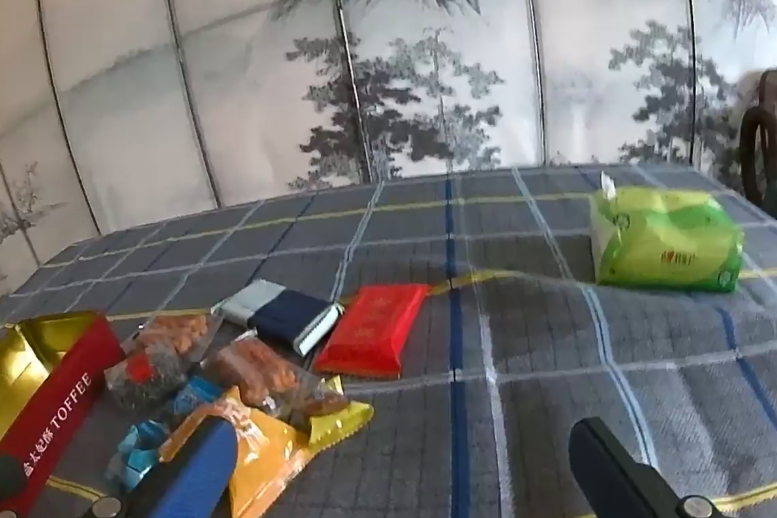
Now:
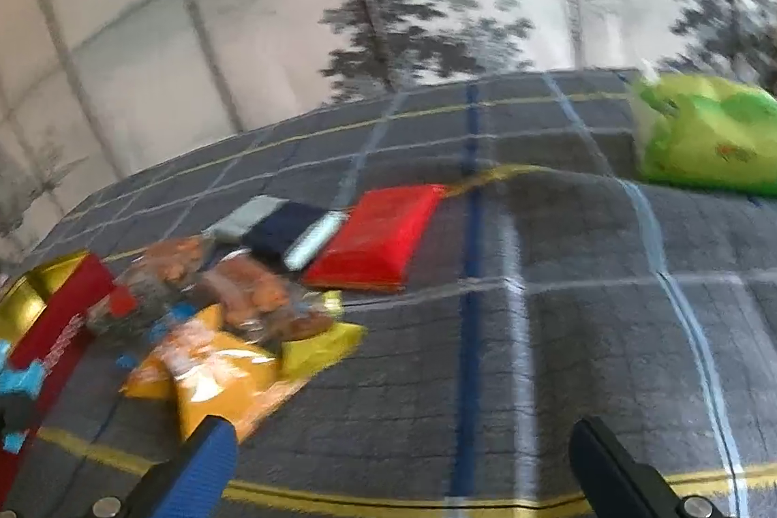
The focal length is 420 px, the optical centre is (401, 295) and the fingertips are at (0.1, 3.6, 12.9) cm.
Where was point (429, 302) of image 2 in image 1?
[422, 388]
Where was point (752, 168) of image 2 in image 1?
[692, 269]
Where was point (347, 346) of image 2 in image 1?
[360, 422]
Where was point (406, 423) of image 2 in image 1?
[413, 483]
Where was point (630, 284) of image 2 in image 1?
[584, 373]
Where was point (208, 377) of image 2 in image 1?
[247, 446]
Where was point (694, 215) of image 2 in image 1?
[639, 315]
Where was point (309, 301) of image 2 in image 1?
[323, 385]
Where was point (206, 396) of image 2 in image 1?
[245, 461]
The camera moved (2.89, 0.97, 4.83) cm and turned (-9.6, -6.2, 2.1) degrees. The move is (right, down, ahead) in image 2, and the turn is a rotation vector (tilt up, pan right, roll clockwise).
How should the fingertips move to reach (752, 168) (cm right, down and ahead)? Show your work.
In image 1: (692, 269)
Lens distortion: too large to triangulate
Depth ≈ 19.3 cm
Right of the camera ≈ 23.0 cm
Down from the camera ≈ -8.3 cm
Offset = (right, down, depth) - fingertips = (23.0, -8.3, 19.3) - (0.1, 3.6, 12.9) = (22.9, -11.9, 6.4) cm
Between the fingers? no
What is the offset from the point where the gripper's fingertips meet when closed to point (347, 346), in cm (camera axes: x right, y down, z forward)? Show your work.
In image 1: (360, 422)
Lens distortion: small
With the camera's turn undone = (360, 422) rotated by (9.6, 6.2, -2.1) degrees = (410, 348)
Parallax in x = 410 - 347 = 63 px
Pixels from centre = 410 - 401 = 9 px
Depth = (focal length × move right - pixels from centre × move ahead) / parallax = (420 × 2.89 - 9 × 4.83) / 63 = (1213.8 - 43.47) / 63 = 1170.33 / 63 = 18.6 cm
Right of the camera = (x - centre x) × depth / focal length = (347 - 401) × 18.6 / 420 = -2.4 cm
Down from the camera = (y - centre y) × depth / focal length = (346 - 295) × 18.6 / 420 = 2.3 cm
Offset = (right, down, depth) - fingertips = (-2.4, 2.3, 18.6) - (0.1, 3.6, 12.9) = (-2.5, -1.3, 5.7) cm
Between the fingers? no
